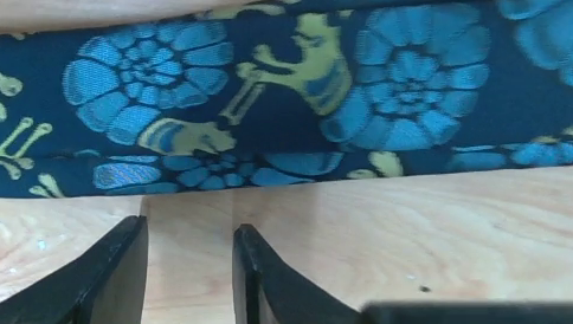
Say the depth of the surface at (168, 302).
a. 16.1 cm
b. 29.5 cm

a.

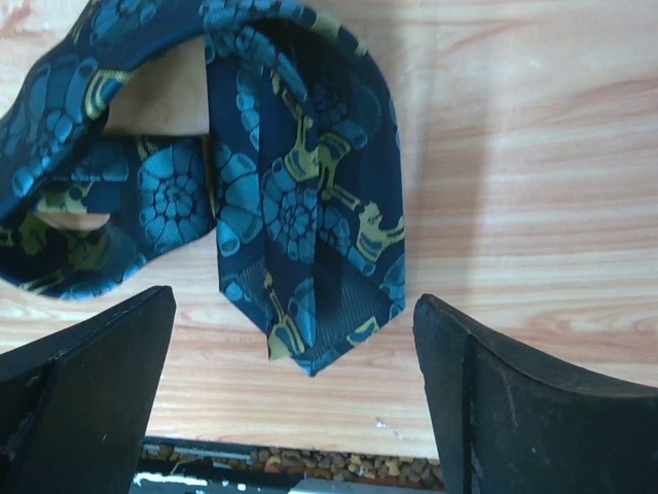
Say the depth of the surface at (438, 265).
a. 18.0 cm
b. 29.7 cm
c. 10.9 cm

a.

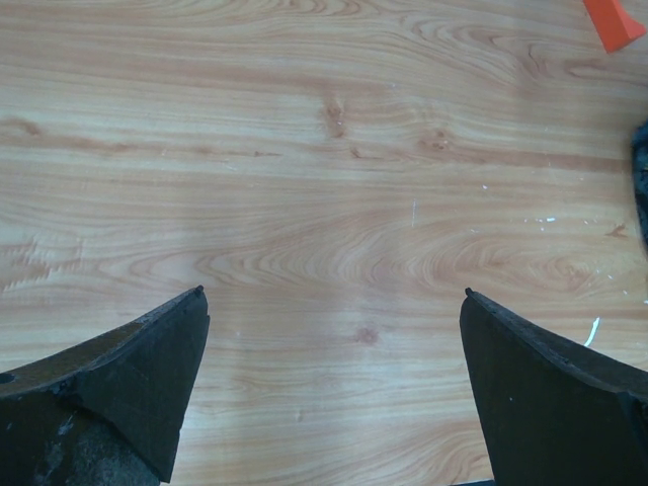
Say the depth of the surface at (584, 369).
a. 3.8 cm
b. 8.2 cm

b.

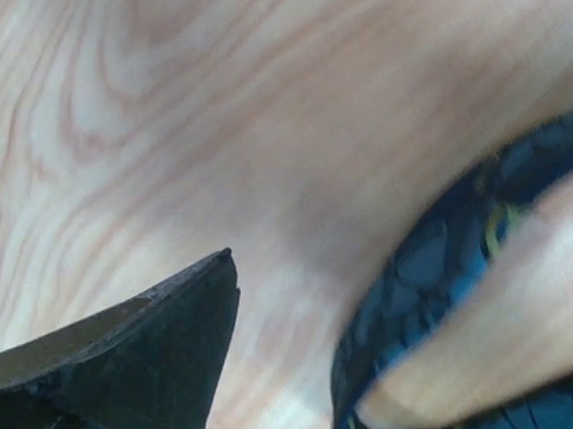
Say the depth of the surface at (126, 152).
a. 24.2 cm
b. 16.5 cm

b.

